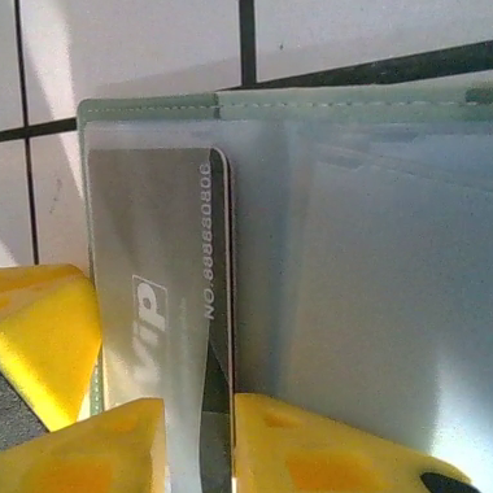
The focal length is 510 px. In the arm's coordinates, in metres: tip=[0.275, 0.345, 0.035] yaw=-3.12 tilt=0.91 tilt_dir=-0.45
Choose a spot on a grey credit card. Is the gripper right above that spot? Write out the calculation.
Grey credit card: pixel (153, 241)
Going straight down, the gripper lands at: (227, 409)
Offset right in the picture ~ -0.020 m
Offset up in the picture ~ 0.031 m
Picture right, in the arm's axes = (cos(yaw), sin(yaw)) = (cos(-3.12), sin(-3.12)) = (-1.000, -0.022)
Picture up, in the arm's axes = (-sin(yaw), cos(yaw)) = (0.022, -1.000)
Move = offset right * picture right + offset up * picture up = -0.020 * (-1.000, -0.022) + 0.031 * (0.022, -1.000) = (0.021, -0.031) m
Target = tip + move = (0.275, 0.345) + (0.021, -0.031) = (0.296, 0.314) m
Distance to move = sqrt(0.021**2 + (-0.031)**2) = 0.037 m
Lined up (within 0.02 m)? 0.037 >= 0.02, so no
